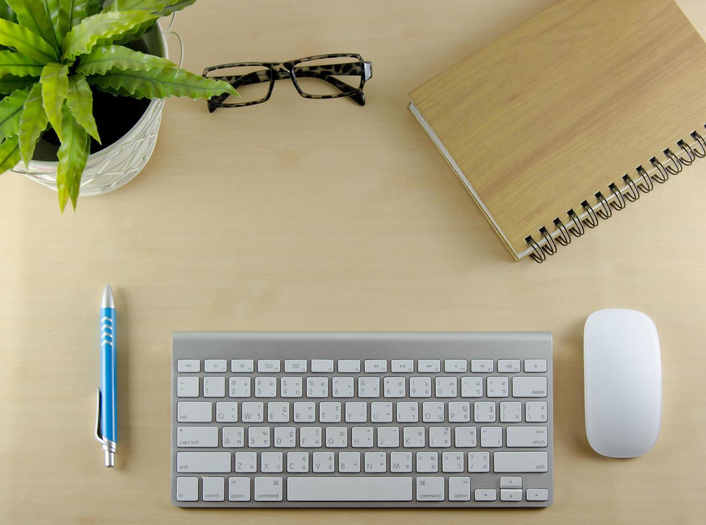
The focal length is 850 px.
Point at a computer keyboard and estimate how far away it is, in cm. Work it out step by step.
Location: (363, 419)
Edges: (173, 419), (552, 422)
Apparent span = sqrt((552 - 173)^2 + (422 - 419)^2) = 379 px
Actual span: about 28.1 cm
Depth = focal length * actual span / apparent span = 850 * 28.1 / 379 = 63.0 cm
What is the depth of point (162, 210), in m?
0.66
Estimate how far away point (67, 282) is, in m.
0.66
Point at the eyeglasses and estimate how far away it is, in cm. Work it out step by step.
Location: (301, 75)
Edges: (203, 75), (371, 73)
Apparent span = sqrt((371 - 203)^2 + (75 - 73)^2) = 168 px
Actual span: about 13.2 cm
Depth = focal length * actual span / apparent span = 850 * 13.2 / 168 = 66.8 cm
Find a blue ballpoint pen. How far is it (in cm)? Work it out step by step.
Location: (108, 380)
Edges: (108, 284), (108, 466)
Apparent span = 466 - 284 = 182 px
Actual span: about 13.6 cm
Depth = focal length * actual span / apparent span = 850 * 13.6 / 182 = 63.5 cm
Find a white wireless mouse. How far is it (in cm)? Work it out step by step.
Location: (621, 382)
Edges: (617, 308), (624, 456)
Apparent span = sqrt((624 - 617)^2 + (456 - 308)^2) = 148 px
Actual span: about 11.0 cm
Depth = focal length * actual span / apparent span = 850 * 11.0 / 148 = 63.2 cm
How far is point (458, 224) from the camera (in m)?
0.67
